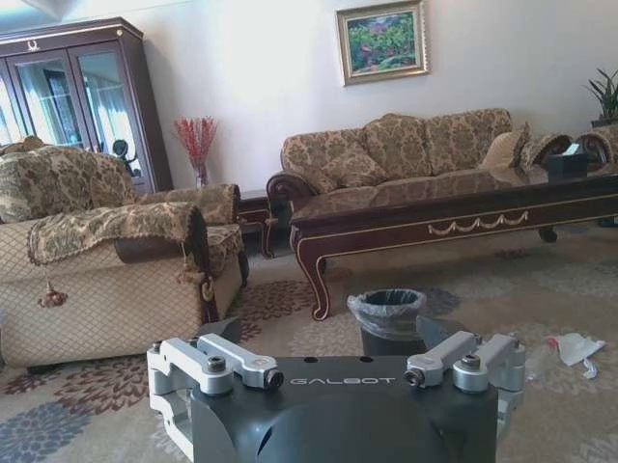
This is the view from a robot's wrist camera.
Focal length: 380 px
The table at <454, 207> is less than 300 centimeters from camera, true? yes
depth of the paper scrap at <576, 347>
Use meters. I'd estimate 1.285 meters.
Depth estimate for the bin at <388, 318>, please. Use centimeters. Its depth is about 118.3 centimeters.
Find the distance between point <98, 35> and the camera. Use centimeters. About 306.9 centimeters from the camera.
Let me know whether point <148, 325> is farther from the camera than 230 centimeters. no
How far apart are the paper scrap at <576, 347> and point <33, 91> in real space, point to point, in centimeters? I get 418.3 centimeters.
